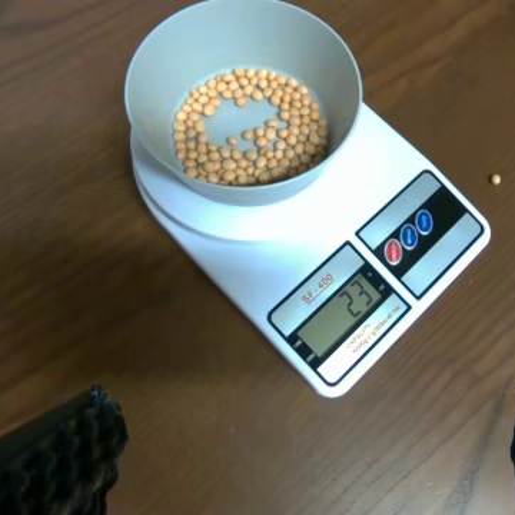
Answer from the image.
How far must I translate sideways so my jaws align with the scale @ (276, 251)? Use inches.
left: 1.0 in
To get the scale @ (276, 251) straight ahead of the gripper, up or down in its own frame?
down
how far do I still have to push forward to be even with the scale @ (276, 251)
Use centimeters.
17.5 cm
